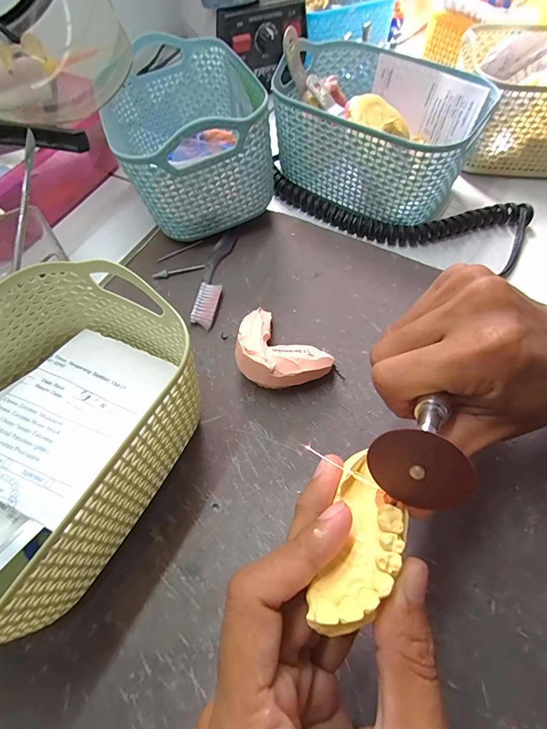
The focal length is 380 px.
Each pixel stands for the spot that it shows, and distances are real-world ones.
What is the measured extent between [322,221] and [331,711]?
13.00 inches

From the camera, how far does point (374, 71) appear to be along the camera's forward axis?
0.351m

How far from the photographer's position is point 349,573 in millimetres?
132

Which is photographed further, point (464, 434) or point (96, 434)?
point (96, 434)

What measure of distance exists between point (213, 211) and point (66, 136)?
0.395 feet

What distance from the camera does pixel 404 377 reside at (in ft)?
0.527

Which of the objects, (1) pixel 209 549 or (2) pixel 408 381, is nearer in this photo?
(2) pixel 408 381

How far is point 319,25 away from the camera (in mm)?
439

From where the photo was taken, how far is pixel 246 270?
31.7 cm

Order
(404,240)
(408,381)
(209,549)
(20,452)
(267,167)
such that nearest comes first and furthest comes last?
(408,381) < (20,452) < (209,549) < (267,167) < (404,240)

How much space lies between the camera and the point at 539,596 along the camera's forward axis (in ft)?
0.662

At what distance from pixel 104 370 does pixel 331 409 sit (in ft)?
0.474

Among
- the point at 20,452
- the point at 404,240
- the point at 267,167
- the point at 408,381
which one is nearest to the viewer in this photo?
the point at 408,381

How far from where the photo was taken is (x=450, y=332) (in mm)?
162

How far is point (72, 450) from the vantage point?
7.60 inches

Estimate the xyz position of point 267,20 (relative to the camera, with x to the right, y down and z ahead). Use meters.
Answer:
(-0.007, -0.359, 0.400)

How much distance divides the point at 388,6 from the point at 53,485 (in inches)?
23.73

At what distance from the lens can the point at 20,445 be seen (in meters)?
0.193

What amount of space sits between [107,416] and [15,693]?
0.135 meters

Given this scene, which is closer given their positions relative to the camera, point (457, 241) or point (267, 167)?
point (267, 167)

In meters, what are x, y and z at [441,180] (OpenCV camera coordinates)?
(0.129, -0.141, 0.294)

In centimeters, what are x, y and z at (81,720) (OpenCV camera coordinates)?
(-8.8, 16.5, 17.7)

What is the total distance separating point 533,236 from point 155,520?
37.9 centimetres
